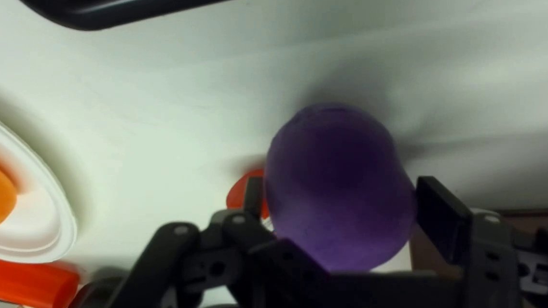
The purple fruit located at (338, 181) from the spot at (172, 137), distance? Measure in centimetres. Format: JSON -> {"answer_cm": 11.6}
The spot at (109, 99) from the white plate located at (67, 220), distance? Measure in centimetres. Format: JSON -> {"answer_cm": 12.2}
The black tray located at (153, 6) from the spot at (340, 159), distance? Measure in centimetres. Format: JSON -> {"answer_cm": 9.6}
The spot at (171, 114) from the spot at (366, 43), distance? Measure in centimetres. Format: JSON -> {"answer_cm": 11.4}
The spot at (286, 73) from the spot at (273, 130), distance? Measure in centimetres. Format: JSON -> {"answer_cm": 3.5}
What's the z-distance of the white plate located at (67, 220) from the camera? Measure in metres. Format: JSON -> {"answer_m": 0.271}
